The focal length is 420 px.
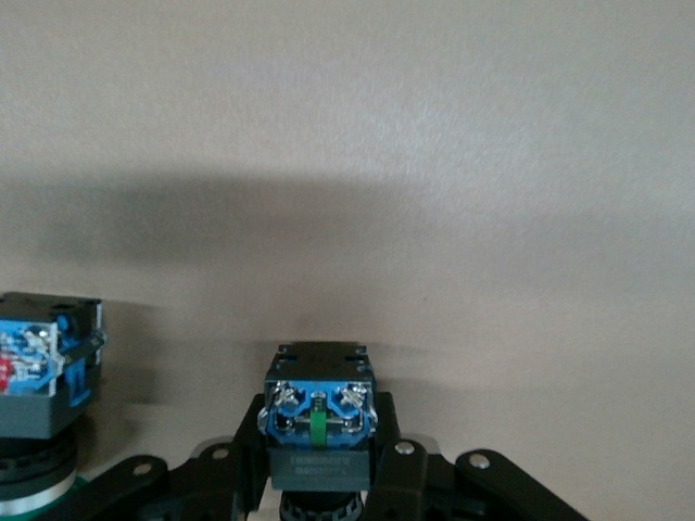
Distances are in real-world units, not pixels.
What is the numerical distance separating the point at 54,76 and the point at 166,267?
0.071 m

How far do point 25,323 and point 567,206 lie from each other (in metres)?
0.185

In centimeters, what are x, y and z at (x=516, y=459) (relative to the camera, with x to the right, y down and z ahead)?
(6.9, 8.2, 17.3)

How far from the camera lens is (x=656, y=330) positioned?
0.541 ft

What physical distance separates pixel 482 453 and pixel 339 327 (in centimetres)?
6.7

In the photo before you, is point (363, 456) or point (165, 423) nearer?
point (363, 456)

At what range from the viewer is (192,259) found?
0.150m

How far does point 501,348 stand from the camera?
16.3 centimetres

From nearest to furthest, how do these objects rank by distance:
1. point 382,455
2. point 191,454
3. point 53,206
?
point 382,455
point 53,206
point 191,454

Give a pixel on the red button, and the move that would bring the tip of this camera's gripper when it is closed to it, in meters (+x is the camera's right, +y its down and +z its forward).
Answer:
(4,372), offset (-0.096, -0.026, -0.035)

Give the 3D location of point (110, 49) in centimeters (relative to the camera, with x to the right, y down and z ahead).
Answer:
(-7.8, -6.9, 13.5)

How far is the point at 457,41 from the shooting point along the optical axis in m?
0.140

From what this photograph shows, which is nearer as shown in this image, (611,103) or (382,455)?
(382,455)

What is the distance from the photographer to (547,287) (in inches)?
6.26

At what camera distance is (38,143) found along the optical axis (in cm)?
13.9

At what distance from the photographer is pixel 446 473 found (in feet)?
0.367

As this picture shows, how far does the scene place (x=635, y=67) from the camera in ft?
0.474

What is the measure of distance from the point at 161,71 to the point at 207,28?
2.1cm
